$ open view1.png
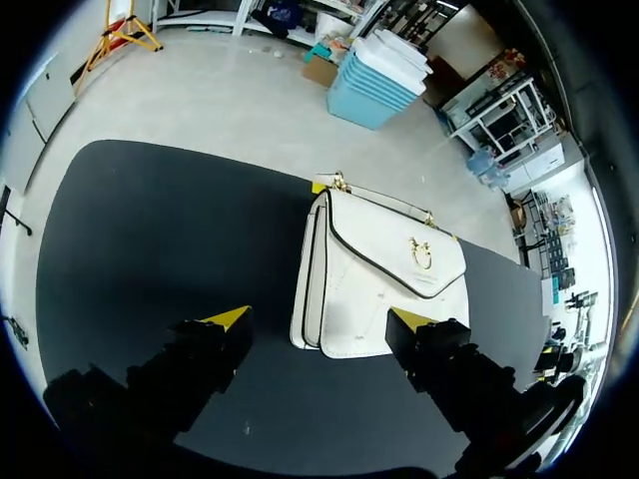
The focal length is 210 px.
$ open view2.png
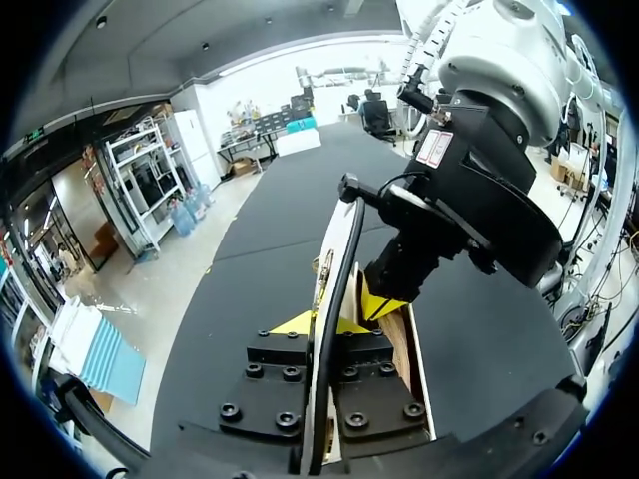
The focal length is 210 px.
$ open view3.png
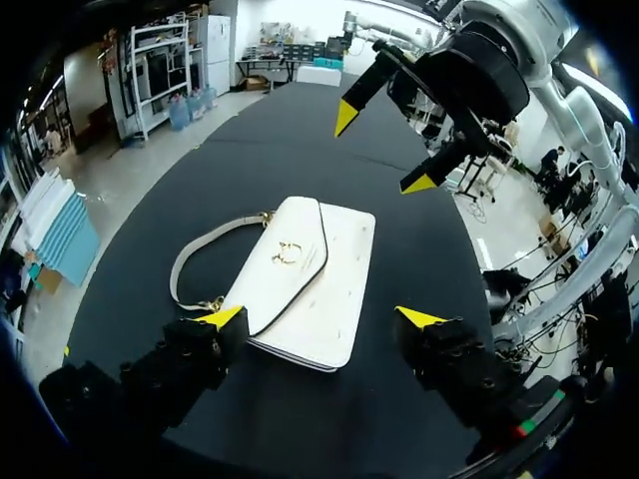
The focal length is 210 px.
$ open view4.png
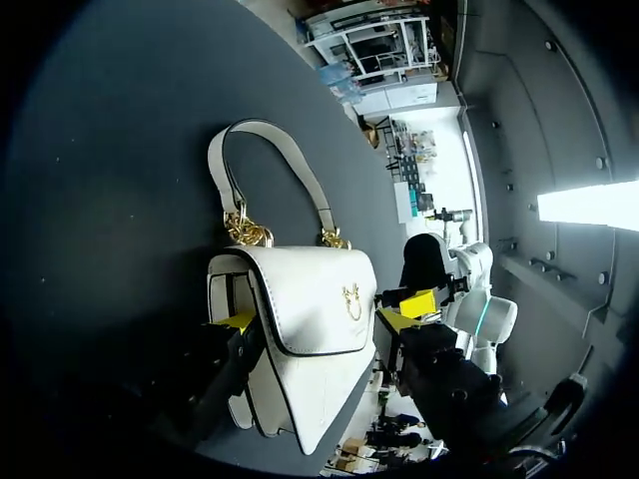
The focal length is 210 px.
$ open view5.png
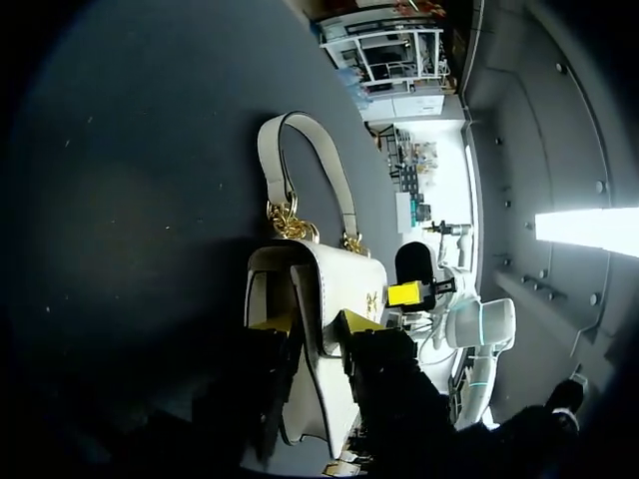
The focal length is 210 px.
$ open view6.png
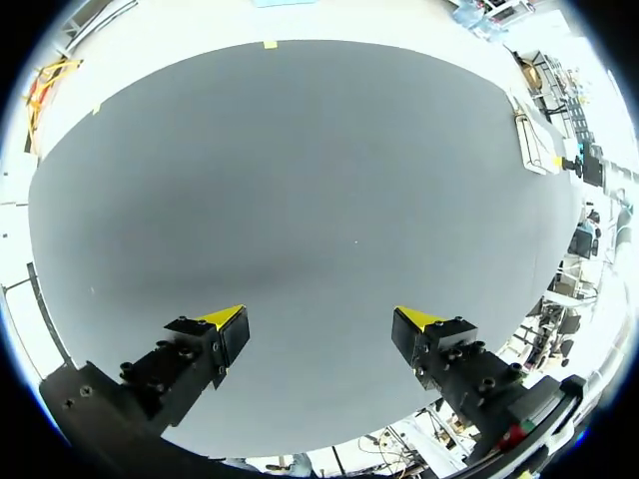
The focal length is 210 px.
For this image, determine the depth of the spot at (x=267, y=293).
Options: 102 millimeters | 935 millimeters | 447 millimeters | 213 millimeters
213 millimeters
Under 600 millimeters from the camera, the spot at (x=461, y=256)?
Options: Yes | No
Yes
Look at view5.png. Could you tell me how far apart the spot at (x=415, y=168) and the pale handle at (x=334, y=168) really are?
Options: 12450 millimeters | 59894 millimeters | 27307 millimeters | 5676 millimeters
5676 millimeters
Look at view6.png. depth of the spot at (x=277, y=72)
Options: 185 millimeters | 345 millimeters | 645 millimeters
185 millimeters
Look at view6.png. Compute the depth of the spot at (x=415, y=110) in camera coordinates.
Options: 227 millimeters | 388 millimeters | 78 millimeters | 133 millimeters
227 millimeters
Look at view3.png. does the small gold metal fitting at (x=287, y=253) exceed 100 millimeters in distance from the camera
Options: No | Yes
Yes
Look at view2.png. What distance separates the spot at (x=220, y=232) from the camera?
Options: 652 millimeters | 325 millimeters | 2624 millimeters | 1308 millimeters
2624 millimeters
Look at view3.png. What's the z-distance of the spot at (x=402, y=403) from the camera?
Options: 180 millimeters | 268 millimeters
180 millimeters
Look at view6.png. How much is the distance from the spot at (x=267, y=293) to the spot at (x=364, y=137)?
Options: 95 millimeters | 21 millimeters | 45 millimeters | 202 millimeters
202 millimeters
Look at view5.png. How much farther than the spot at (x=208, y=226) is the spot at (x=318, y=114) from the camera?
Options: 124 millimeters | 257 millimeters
124 millimeters
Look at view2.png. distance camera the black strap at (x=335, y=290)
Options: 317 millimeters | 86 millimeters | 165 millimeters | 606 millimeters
86 millimeters
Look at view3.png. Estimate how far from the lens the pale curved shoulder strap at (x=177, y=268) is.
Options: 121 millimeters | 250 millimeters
250 millimeters
